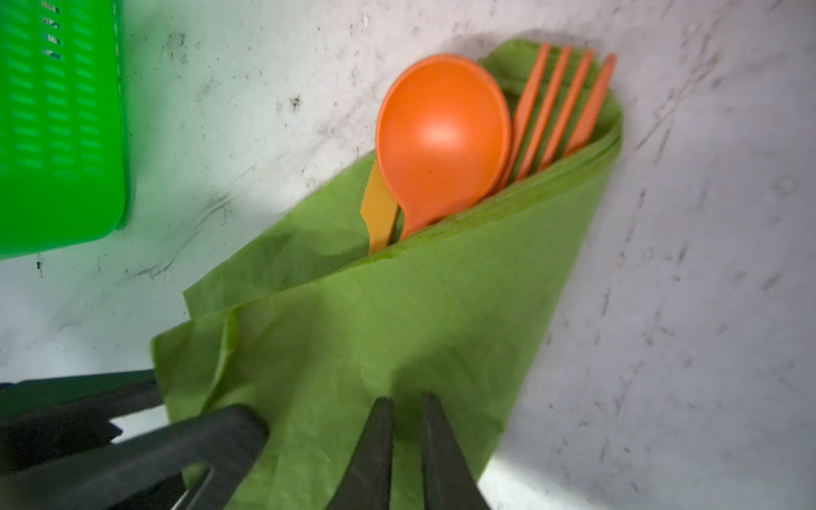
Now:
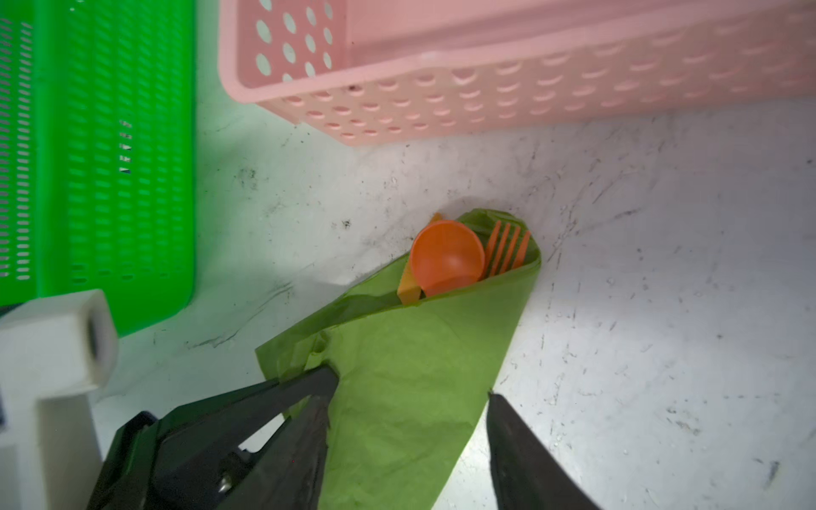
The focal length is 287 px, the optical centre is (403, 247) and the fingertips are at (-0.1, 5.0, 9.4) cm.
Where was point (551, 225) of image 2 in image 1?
[656, 71]
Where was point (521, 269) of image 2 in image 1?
[579, 158]
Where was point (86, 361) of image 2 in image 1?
out of view
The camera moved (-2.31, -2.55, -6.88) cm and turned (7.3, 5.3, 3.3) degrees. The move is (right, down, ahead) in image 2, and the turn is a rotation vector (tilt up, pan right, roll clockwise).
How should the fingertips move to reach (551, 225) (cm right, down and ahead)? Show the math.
Match in image 1: (656, 71)
Lens distortion: small
With the camera's turn undone = (656, 71) rotated by (-7.3, -5.3, -3.3) degrees = (590, 116)
Shift in y = 116 − 225 = -109 px
Pixels from centre = 116 − 247 = -131 px
Depth = (focal length × move down − pixels from centre × move ahead) / shift = (287 × (-2.55) − (-131) × (-6.88)) / (-109) = (-731.85 − 901.28) / (-109) = -1633.13 / (-109) = 15.0 cm
Right of the camera = (x − centre x) × depth / focal length = (551 − 403) × 15.0 / 287 = 7.7 cm
Down from the camera = (y − centre y) × depth / focal length = (225 − 247) × 15.0 / 287 = -1.1 cm
Offset = (right, down, depth) − fingertips = (7.7, -1.1, 15.0) − (-0.1, 5.0, 9.4) = (7.8, -6.1, 5.6) cm
If I closed now, would that point be between the fingertips? no
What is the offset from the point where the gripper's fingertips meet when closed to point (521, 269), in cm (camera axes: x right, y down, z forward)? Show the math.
Match in image 1: (579, 158)
Lens distortion: small
With the camera's turn undone = (579, 158) rotated by (-7.3, -5.3, -3.3) degrees = (536, 192)
Shift in y = 192 − 269 = -77 px
Pixels from centre = 192 − 247 = -55 px
Depth = (focal length × move down − pixels from centre × move ahead) / shift = (287 × (-2.55) − (-55) × (-6.88)) / (-77) = (-731.85 − 378.4) / (-77) = -1110.25 / (-77) = 14.4 cm
Right of the camera = (x − centre x) × depth / focal length = (521 − 403) × 14.4 / 287 = 5.9 cm
Down from the camera = (y − centre y) × depth / focal length = (269 − 247) × 14.4 / 287 = 1.1 cm
Offset = (right, down, depth) − fingertips = (5.9, 1.1, 14.4) − (-0.1, 5.0, 9.4) = (6.0, -3.9, 5.0) cm
If I closed now, would that point be between the fingertips? no
